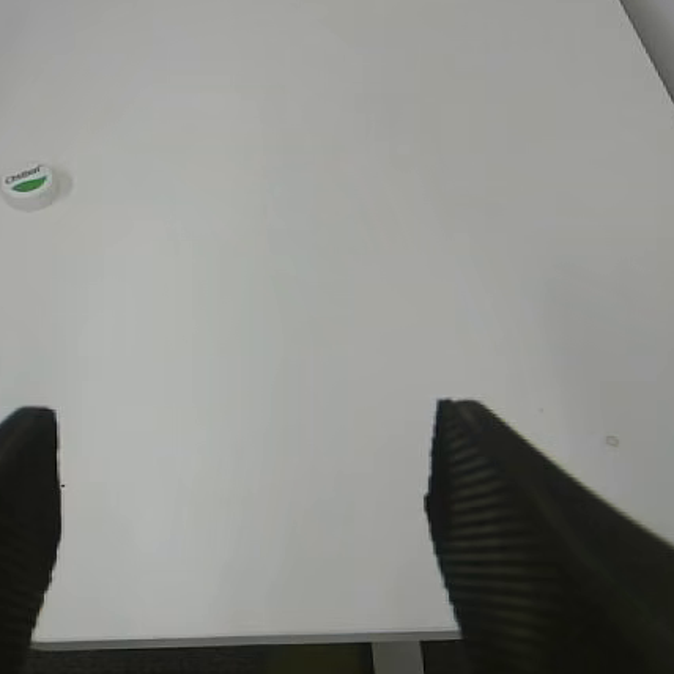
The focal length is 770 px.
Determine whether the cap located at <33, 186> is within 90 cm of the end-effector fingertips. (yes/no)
Yes
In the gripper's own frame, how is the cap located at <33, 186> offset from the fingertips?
12.0 cm left, 5.2 cm down, 34.3 cm forward
